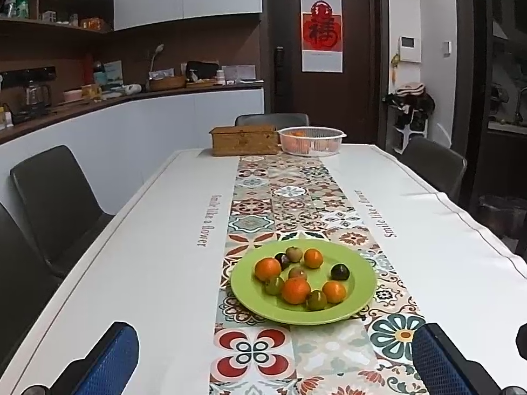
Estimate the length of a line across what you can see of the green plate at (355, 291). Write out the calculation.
True size ≈ 21.9 cm
Opposite edges: (230, 281), (376, 281)
Size in pixels = 376 - 230 = 146 px
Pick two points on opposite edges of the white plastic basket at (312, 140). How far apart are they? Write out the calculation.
True size ≈ 24.2 cm
Opposite edges: (279, 141), (342, 141)
Size in pixels = 342 - 279 = 63 px
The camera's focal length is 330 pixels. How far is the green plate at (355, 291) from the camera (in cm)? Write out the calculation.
Distance from the camera = focal length × true size / size in pixels = 330 × 21.9 / 146 = 49.5 cm
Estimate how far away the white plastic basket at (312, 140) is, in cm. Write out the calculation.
Distance from the camera = focal length × true size / size in pixels = 330 × 24.2 / 63 = 126.8 cm
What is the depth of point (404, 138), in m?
2.246
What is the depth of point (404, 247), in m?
0.602
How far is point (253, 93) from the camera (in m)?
2.058
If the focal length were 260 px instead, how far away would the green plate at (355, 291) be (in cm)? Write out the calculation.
Distance from the camera = focal length × true size / size in pixels = 260 × 21.9 / 146 = 39.0 cm
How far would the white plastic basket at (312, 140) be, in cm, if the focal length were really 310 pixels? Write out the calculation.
Distance from the camera = focal length × true size / size in pixels = 310 × 24.2 / 63 = 119.1 cm
